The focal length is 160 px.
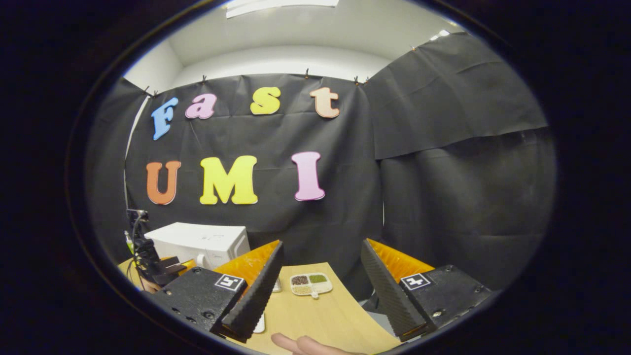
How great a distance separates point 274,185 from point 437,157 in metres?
0.817

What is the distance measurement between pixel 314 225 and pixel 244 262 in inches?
30.24

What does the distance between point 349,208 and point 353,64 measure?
138.4 cm

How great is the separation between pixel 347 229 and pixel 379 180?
385 millimetres

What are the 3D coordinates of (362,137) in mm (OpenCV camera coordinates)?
(293, -311, 919)

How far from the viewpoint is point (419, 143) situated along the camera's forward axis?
0.617m

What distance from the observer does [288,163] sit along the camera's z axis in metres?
0.836

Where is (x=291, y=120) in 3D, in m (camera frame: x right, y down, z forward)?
(-0.139, -0.405, 0.857)

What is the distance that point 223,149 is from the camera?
0.764 m

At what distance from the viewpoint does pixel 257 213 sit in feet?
2.541

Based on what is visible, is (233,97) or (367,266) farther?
(233,97)

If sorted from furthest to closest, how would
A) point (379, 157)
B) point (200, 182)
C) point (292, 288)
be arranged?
point (379, 157), point (200, 182), point (292, 288)

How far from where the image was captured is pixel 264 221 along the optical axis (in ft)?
2.543

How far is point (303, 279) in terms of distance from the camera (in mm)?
534

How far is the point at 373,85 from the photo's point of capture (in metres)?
0.863

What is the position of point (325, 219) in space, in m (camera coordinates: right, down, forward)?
(0.058, 0.242, 0.856)

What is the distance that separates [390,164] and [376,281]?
2.781 feet

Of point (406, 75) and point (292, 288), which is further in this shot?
point (406, 75)

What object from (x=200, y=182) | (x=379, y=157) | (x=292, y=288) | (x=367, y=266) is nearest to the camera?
(x=367, y=266)

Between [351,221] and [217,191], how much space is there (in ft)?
2.580

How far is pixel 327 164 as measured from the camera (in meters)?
0.862

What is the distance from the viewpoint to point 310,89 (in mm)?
891

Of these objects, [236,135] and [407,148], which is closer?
[407,148]
